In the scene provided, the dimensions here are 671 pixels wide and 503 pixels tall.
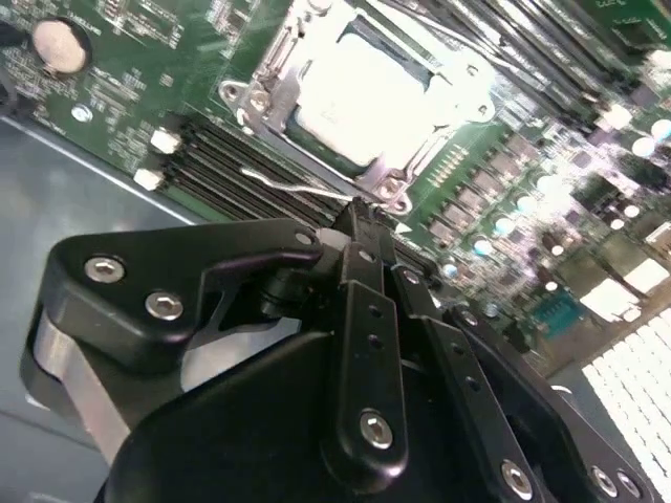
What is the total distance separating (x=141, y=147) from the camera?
194 mm

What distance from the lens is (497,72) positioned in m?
0.171

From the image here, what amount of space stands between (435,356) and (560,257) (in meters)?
0.160

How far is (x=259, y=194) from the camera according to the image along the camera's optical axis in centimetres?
20.4

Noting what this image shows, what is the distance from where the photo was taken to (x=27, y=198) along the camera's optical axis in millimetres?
199

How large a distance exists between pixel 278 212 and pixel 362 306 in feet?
0.405

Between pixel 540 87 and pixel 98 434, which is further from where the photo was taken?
pixel 540 87

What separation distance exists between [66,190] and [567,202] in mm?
240

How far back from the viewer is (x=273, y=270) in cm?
10.4

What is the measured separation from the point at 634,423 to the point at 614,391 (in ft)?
0.055

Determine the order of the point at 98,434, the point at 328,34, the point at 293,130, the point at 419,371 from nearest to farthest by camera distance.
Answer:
1. the point at 98,434
2. the point at 419,371
3. the point at 328,34
4. the point at 293,130

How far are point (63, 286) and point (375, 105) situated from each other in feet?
0.459

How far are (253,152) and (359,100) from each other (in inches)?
2.11

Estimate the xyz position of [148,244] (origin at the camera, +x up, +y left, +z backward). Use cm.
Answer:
(0.1, 3.6, -8.1)

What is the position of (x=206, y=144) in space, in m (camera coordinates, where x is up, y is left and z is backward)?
(0.048, 0.058, -0.189)

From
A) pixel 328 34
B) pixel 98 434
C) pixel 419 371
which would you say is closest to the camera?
pixel 98 434

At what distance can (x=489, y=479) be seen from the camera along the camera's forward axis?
6.2 cm

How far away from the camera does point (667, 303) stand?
0.185 meters

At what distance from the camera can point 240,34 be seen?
0.550 ft

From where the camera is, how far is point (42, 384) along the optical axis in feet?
0.251

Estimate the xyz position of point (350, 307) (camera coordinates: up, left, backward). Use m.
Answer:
(-0.012, -0.004, -0.089)

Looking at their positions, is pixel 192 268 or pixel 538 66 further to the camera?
pixel 538 66

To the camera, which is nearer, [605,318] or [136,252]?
[136,252]
